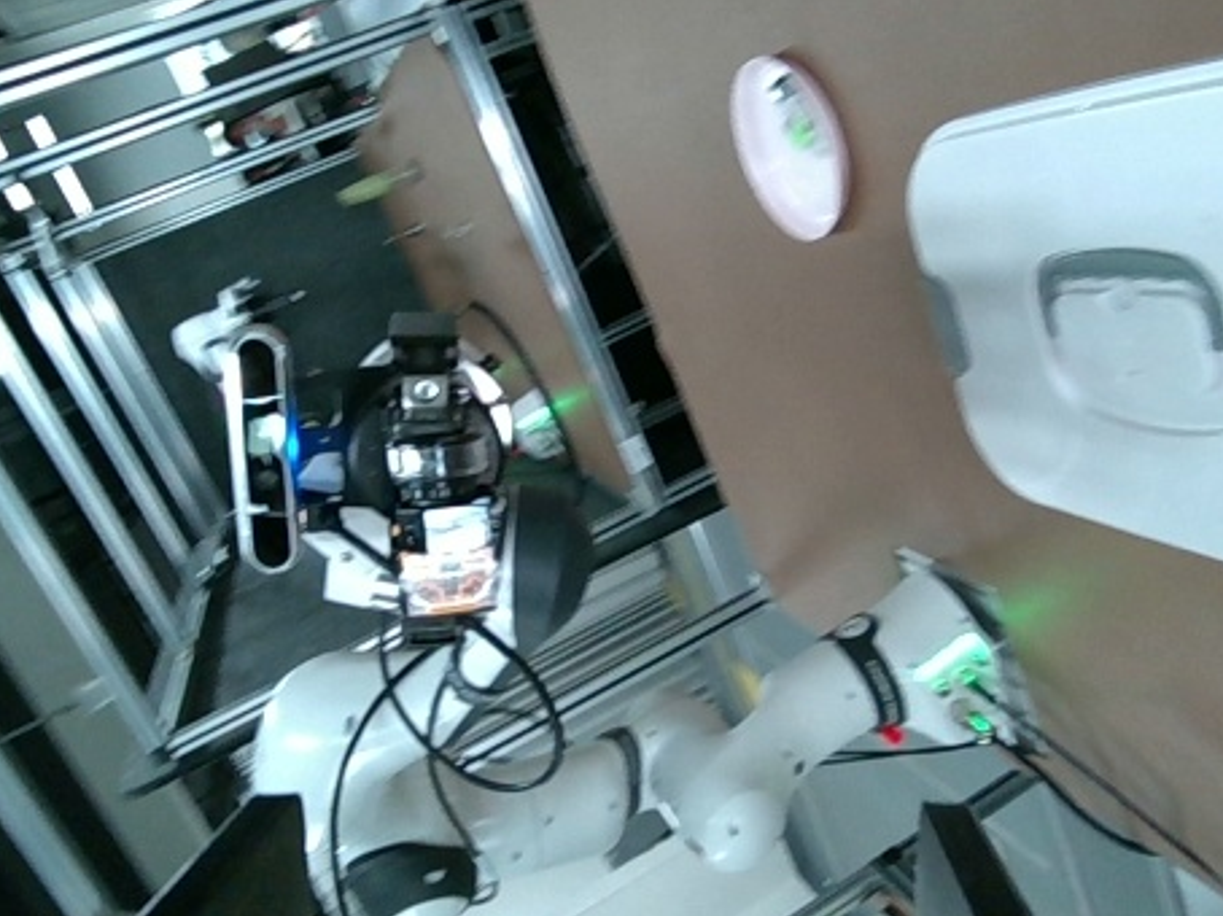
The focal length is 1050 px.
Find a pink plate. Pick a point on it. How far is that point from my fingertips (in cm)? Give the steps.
Where the fingertips would meet: pixel (621, 825), depth ≈ 16.4 cm
Pink plate: pixel (787, 138), depth ≈ 101.1 cm
Ahead = object depth - fingertip depth = 101.1 - 16.4 = 84.7 cm
Right of the fingertips ≈ 10.5 cm
Down from the fingertips ≈ -35.8 cm
Straight-line distance = sqrt(ahead^2 + right^2 + down^2) = sqrt(84.7^2 + 10.5^2 + (-35.8)^2) = 92.6 cm
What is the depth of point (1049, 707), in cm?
108.7
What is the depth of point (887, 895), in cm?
203.0
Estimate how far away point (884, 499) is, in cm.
123.0
